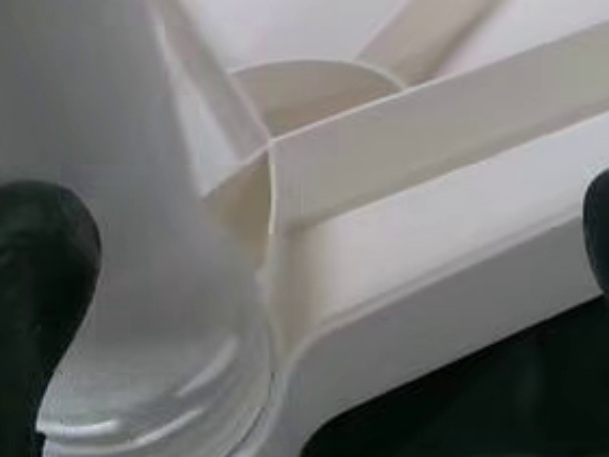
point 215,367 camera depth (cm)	15
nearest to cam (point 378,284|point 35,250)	point 35,250
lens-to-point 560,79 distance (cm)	18
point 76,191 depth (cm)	11
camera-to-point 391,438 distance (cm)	19
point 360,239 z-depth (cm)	18
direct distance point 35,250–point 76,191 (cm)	2
